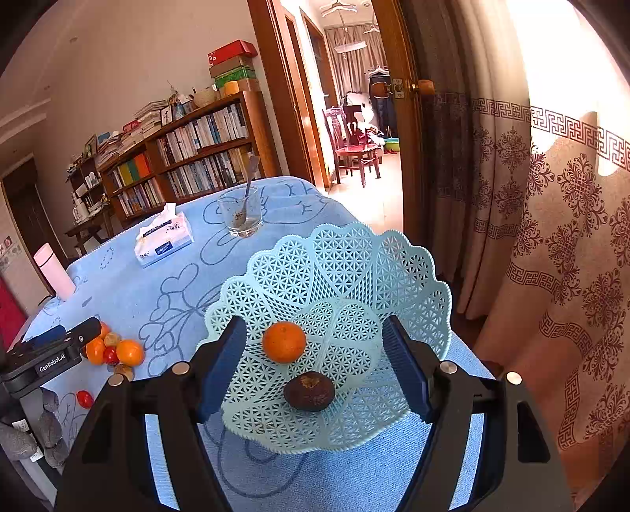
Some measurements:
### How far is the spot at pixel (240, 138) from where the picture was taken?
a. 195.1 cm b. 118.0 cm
b

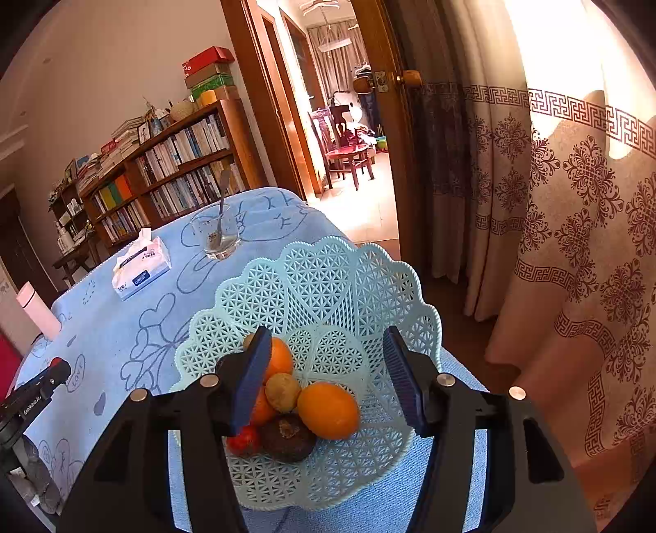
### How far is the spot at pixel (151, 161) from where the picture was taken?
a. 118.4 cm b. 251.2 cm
a

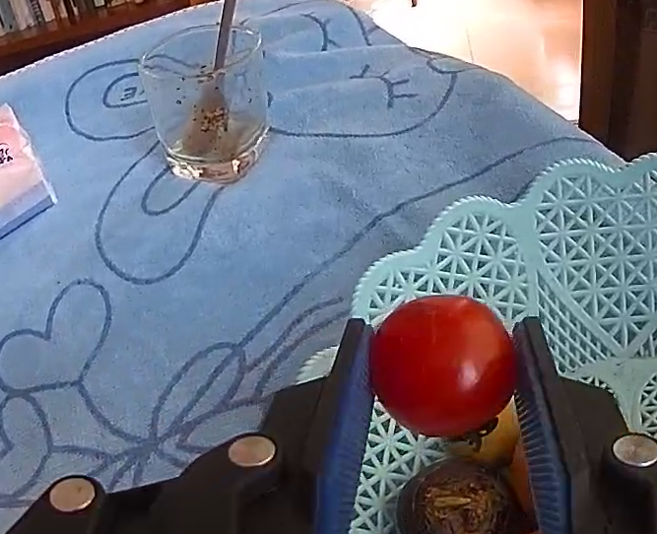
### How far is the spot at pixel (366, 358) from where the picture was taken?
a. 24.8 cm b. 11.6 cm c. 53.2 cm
b

